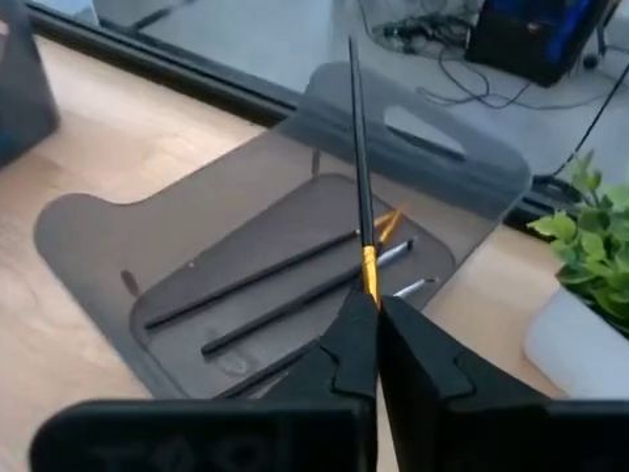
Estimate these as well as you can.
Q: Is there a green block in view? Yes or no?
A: no
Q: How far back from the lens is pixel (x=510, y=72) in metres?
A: About 1.989 metres from the camera.
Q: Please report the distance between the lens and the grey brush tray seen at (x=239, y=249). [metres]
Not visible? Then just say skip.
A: It's 0.271 metres away.
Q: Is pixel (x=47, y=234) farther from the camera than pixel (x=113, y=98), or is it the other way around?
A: The farther one is pixel (x=113, y=98).
